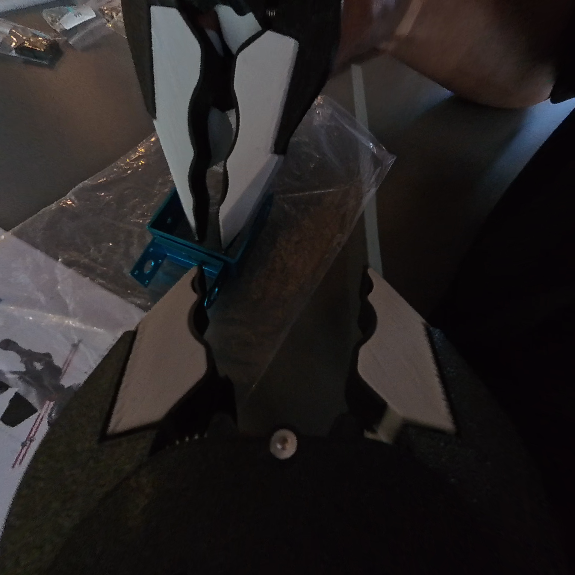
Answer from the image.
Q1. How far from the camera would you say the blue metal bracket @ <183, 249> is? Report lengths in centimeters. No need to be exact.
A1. It's roughly 14 centimeters from the lens.

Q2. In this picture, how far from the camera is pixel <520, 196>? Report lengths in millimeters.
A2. It's 160 millimeters away.

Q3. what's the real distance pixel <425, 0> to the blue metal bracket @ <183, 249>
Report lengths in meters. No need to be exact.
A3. I'd say 0.25 meters.

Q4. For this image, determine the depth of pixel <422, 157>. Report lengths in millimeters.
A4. Depth: 235 millimeters.

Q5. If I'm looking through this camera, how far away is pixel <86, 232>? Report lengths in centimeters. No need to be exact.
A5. I'd estimate 16 centimeters.

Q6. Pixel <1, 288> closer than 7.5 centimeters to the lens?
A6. No.

